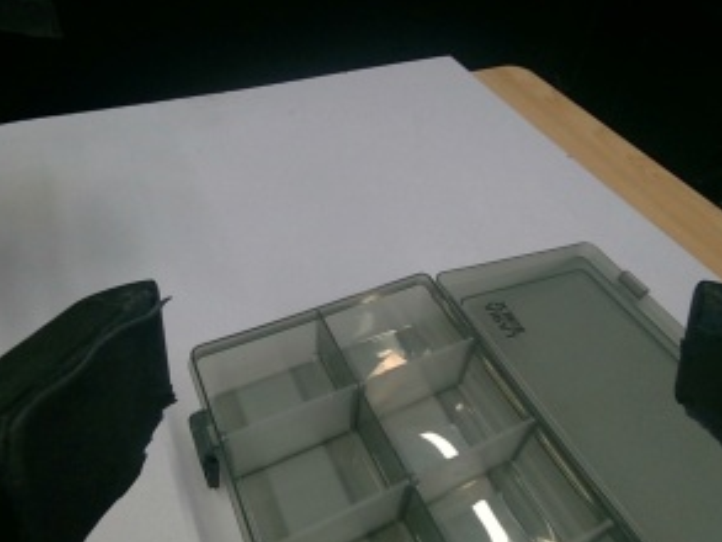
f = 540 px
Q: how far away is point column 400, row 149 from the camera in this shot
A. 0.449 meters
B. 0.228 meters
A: A.
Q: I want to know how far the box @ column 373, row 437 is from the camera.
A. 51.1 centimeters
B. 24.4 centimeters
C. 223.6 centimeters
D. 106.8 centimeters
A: B.
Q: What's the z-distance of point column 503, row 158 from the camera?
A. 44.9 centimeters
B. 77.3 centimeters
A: A.
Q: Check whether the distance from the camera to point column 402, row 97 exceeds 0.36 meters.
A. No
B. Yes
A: B.
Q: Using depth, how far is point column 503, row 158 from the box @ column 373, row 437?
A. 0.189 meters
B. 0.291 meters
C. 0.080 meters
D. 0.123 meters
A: B.
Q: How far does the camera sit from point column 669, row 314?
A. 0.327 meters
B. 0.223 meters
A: A.
